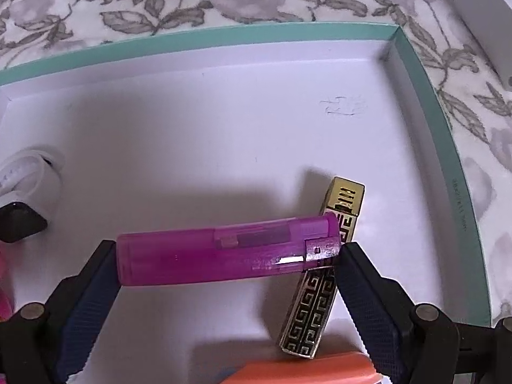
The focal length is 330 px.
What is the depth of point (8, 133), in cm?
20.1
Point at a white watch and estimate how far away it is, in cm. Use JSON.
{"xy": [16, 207], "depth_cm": 14.1}
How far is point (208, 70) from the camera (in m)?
0.202
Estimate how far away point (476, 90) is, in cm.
18.2
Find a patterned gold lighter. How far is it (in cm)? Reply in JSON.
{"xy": [304, 325], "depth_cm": 11.5}
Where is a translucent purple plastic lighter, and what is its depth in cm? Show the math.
Pixel: (292, 245)
Edge pixels: (226, 226), (231, 279)
Size in the image = sqrt((231 - 226)^2 + (279 - 226)^2) = 53 px
Real size ≈ 1.8 cm
Depth = focal length * real size / size in the image = 330 * 1.8 / 53 = 11.2 cm
